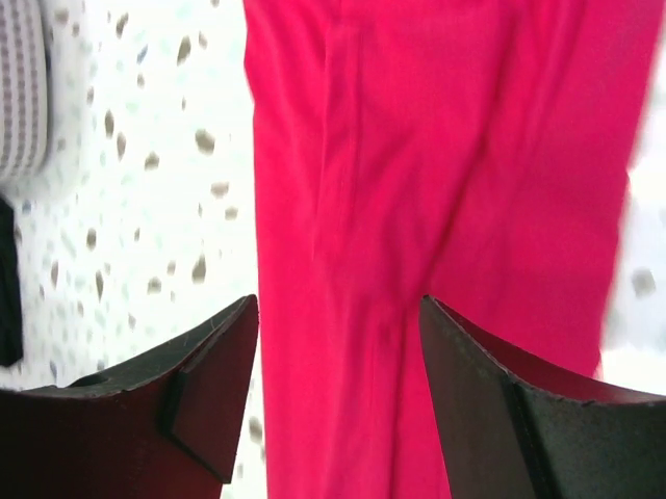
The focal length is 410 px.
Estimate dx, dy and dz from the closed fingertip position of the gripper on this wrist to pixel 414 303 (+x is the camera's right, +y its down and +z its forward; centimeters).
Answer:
(4.6, 1.1, 9.8)

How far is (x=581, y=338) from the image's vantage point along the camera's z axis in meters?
0.218

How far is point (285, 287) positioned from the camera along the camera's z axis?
0.294m

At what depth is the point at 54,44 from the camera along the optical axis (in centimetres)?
36.8

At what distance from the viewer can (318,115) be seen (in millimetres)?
259

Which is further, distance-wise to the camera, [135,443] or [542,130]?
[542,130]

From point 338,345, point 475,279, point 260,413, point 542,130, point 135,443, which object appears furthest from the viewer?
point 260,413

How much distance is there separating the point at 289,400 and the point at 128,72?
295 millimetres

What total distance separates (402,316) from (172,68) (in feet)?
0.837

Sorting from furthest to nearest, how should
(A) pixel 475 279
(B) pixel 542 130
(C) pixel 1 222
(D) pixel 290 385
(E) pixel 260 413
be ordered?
(C) pixel 1 222 → (E) pixel 260 413 → (D) pixel 290 385 → (A) pixel 475 279 → (B) pixel 542 130

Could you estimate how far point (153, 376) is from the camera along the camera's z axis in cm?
7.5

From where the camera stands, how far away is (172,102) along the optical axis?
1.045ft

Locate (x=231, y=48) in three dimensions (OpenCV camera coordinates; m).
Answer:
(-0.078, -0.147, 0.286)

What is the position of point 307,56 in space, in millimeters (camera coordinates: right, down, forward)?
(-21, -126, 257)

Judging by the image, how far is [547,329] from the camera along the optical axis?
224mm

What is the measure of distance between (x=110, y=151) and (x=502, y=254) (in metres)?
0.334

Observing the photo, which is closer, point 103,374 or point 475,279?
point 103,374

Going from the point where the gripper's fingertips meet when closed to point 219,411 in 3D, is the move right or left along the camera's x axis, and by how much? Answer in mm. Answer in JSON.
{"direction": "left", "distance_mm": 29}

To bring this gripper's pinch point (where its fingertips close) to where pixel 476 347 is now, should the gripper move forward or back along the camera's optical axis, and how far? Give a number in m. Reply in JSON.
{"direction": "back", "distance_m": 0.056}

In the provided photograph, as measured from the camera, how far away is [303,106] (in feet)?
0.860

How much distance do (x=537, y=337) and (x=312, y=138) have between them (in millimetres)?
181

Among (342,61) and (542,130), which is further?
(342,61)

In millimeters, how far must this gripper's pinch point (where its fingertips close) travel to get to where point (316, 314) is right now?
139

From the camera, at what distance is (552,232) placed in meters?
0.214

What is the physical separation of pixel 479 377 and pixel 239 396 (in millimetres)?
71

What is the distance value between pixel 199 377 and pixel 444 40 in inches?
8.38

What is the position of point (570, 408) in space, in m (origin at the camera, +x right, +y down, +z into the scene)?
(0.029, 0.019, 0.051)
